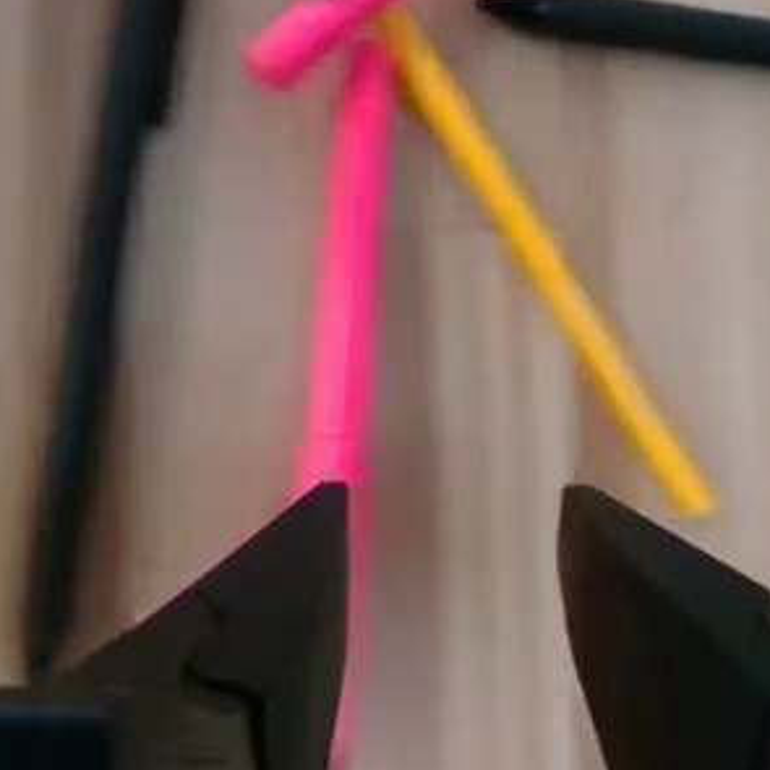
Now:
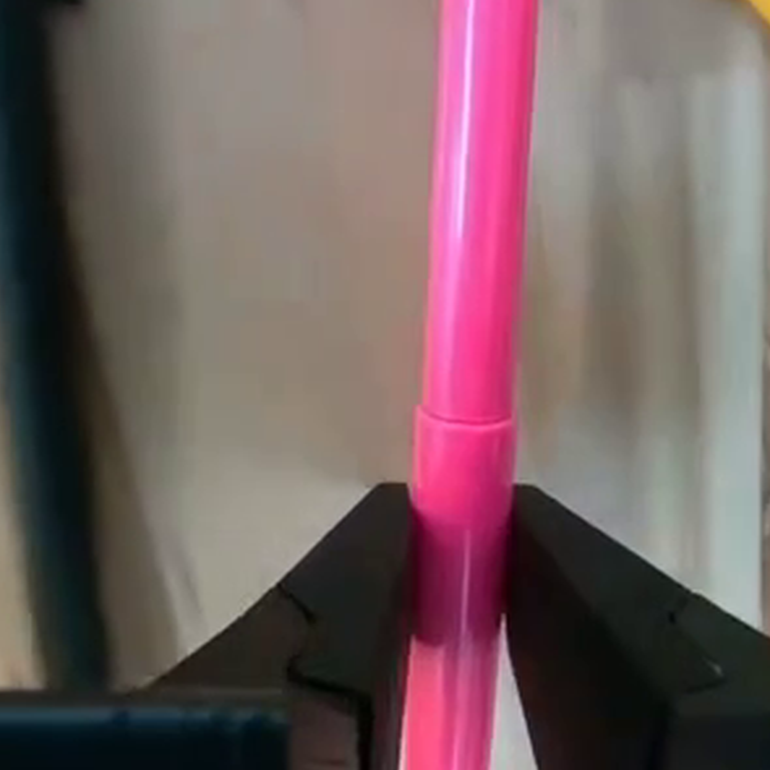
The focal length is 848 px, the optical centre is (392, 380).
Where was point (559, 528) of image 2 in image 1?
on the gripper
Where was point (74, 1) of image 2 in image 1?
[163, 125]
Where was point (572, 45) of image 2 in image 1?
[453, 207]
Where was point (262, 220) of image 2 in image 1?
[253, 279]
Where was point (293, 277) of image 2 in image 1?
[267, 319]
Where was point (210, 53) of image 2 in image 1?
[239, 173]
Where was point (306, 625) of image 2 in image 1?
on the gripper
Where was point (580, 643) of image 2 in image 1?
on the gripper
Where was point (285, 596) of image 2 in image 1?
on the gripper
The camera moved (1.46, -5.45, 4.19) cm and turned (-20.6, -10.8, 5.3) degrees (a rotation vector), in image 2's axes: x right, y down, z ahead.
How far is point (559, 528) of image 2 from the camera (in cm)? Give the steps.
Same point in image 1: it moves with the camera, so can't triangulate
Estimated depth ≈ 9.0 cm
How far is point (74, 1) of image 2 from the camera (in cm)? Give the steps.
Same point in image 1: (163, 125)
Lens distortion: small
Corrected for the turn = (163, 125) rotated by (20.6, 10.8, -5.3) degrees = (261, -227)
Shift in y = -227 − 1 = -228 px
Pixels from centre = -227 − 380 = -607 px
Depth = (focal length × move down − pixels from centre × move ahead) / shift = (848 × (-5.45) − (-607) × 4.19) / (-228) = (-4621.6 − (-2543.33)) / (-228) = -2078.27 / (-228) = 9.1 cm
